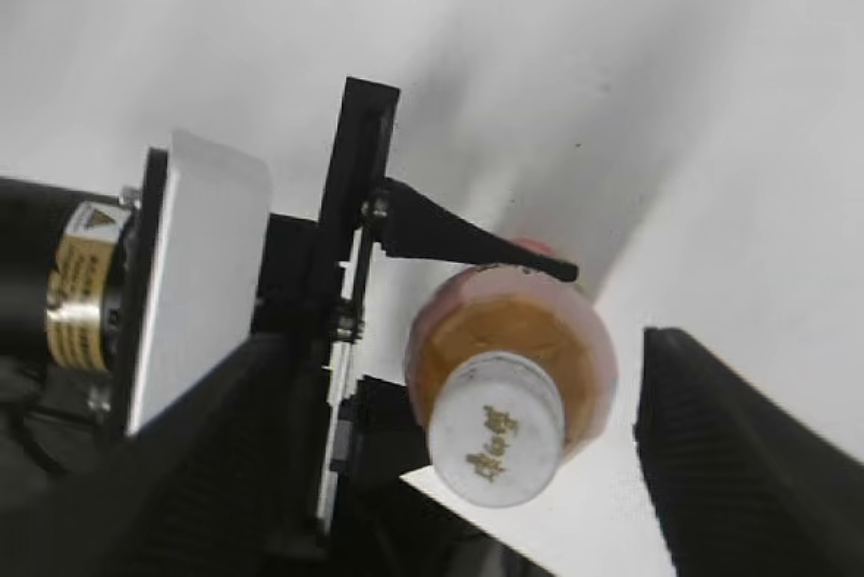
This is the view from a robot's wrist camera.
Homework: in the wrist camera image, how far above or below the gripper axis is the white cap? 28 mm down in the wrist view.
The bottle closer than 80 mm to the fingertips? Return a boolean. true
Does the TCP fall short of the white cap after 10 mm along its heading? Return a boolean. true
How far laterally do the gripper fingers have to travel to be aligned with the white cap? About 7 mm right, I think.
